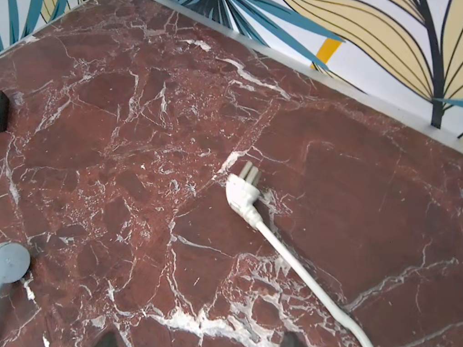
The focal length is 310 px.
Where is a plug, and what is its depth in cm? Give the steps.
Pixel: (241, 193)
Endpoints: (226, 196), (259, 194)
Size in pixels = √((259 - 226)² + (196 - 194)²) = 33 px
Actual size ≈ 3.4 cm
Distance = focal length · actual size / size in pixels = 310 · 3.4 / 33 = 31.9 cm
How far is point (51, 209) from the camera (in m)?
0.354
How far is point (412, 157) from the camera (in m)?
0.320
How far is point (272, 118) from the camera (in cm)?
37.7
